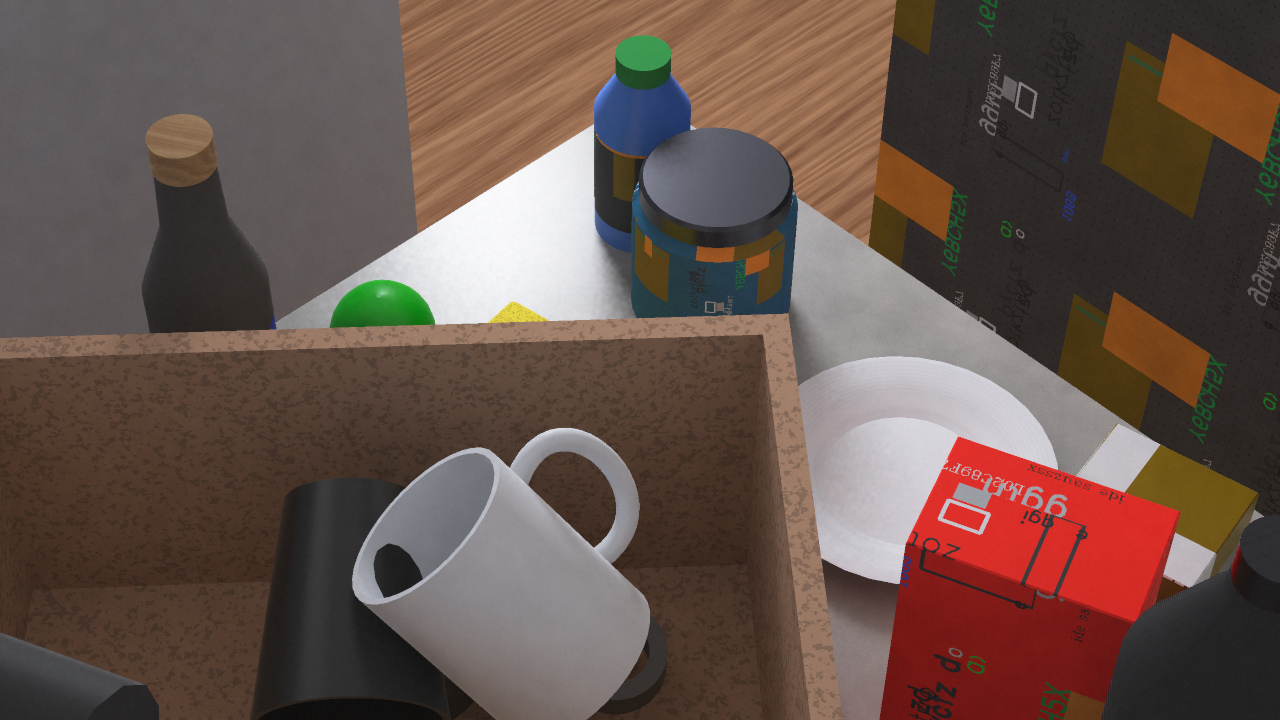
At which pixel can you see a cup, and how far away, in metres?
[333, 622], 0.974 metres

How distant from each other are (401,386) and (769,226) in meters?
0.246

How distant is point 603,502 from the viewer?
113.2cm

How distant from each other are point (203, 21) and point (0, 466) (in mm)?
480

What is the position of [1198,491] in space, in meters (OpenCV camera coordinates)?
(0.280, 0.066, 1.174)

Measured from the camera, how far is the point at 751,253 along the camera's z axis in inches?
47.96

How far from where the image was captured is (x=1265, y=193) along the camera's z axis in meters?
1.442

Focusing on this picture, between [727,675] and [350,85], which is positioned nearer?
[727,675]

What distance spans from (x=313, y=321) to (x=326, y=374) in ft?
0.785

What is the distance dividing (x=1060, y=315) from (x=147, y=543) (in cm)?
75.2

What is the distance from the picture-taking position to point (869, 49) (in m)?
2.524

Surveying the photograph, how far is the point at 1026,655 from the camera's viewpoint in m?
0.972

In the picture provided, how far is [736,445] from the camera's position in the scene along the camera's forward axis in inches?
43.56

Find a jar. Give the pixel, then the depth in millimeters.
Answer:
[713, 227], 1205 millimeters

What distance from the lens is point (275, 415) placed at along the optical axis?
1.074 meters

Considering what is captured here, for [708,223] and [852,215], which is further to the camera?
[852,215]

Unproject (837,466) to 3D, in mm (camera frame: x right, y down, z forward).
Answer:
(103, 55, 1217)

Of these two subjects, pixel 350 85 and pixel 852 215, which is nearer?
pixel 350 85

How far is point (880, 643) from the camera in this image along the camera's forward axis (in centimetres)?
114.5
